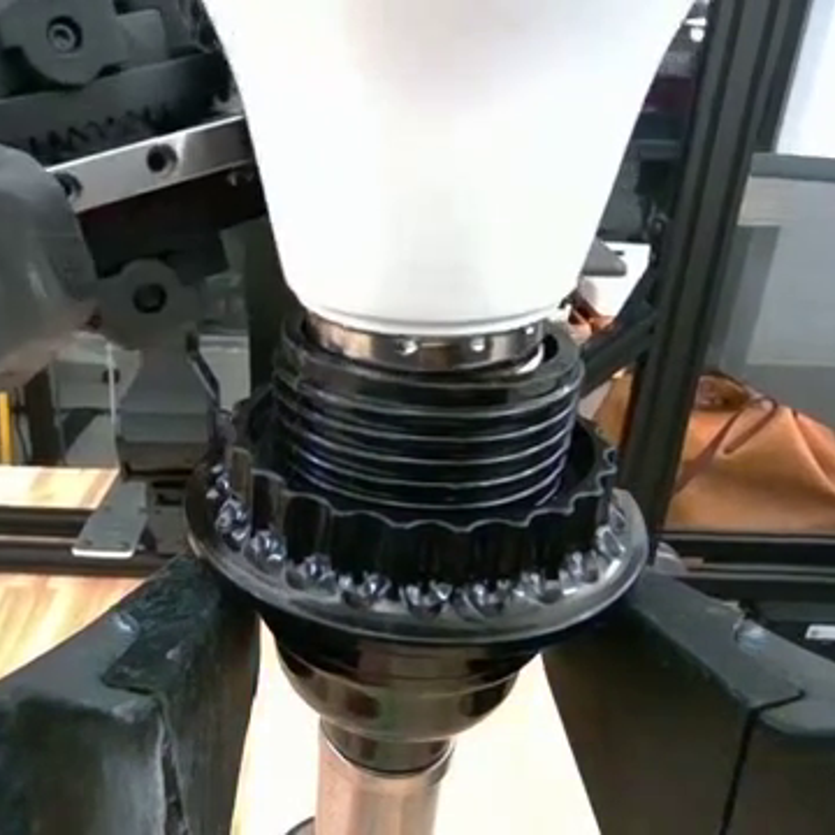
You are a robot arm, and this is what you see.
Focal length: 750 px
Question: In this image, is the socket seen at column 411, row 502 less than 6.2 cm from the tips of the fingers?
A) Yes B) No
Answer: A

